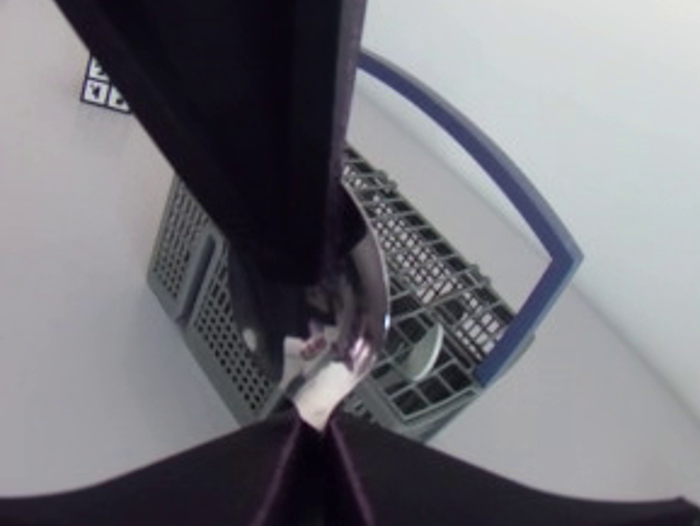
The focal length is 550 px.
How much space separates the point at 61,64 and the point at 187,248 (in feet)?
1.273

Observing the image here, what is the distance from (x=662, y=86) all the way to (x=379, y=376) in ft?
1.866

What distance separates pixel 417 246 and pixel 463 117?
0.106m

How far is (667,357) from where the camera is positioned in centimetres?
65.2

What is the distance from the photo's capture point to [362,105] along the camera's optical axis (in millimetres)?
826

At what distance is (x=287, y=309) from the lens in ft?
0.329

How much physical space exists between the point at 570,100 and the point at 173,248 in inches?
21.93

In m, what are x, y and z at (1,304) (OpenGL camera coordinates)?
(-0.232, -0.027, -0.315)

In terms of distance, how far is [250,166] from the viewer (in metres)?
0.083

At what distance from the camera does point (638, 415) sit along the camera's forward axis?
561 millimetres

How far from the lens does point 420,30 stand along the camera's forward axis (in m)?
0.787

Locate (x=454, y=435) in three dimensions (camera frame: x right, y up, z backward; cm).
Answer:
(8.4, -13.6, -41.8)

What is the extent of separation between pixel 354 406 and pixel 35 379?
0.647 feet

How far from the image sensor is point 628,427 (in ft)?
1.755

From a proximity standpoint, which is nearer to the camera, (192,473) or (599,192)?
(192,473)

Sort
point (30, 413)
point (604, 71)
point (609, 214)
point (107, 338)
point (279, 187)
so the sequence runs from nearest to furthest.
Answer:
point (279, 187), point (30, 413), point (107, 338), point (604, 71), point (609, 214)

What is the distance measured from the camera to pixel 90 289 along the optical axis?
0.361 metres

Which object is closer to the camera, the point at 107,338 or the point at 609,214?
the point at 107,338

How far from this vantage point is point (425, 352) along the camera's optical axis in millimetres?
262

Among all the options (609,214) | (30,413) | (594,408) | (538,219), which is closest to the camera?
(538,219)

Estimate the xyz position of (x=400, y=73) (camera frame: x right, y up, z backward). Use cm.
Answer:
(2.9, 10.4, -29.0)

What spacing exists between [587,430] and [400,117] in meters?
0.548

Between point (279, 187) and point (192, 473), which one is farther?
point (279, 187)
